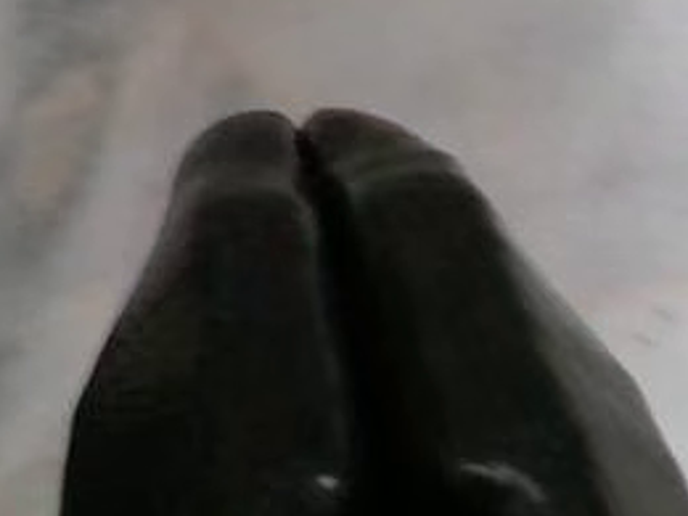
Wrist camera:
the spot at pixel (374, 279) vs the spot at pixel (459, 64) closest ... spot at pixel (374, 279)
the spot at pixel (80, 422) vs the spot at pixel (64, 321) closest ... spot at pixel (80, 422)
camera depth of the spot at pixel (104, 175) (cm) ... 70.2
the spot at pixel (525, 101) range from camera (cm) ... 70.8
